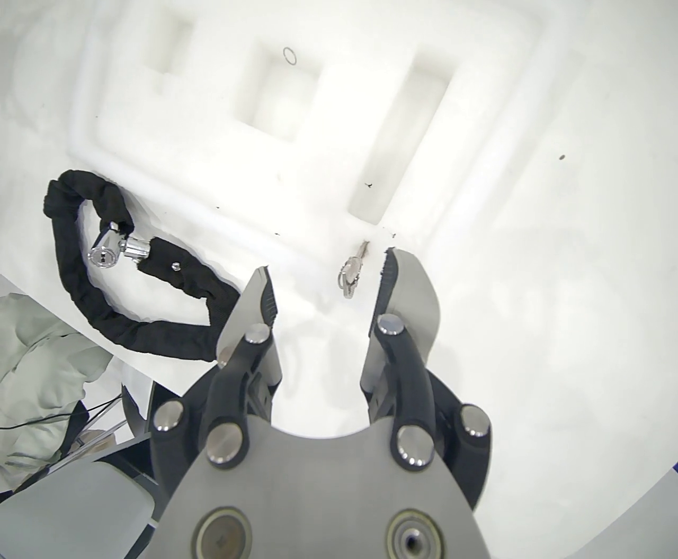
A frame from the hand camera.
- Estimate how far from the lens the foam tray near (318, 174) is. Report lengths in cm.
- Roughly 16.6 cm.
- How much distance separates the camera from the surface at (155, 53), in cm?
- Roughly 17.1 cm.
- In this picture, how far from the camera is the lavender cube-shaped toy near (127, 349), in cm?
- Not found.
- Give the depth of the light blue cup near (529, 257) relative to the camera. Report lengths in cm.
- Light blue cup not visible.
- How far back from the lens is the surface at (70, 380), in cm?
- Roughly 57.8 cm.
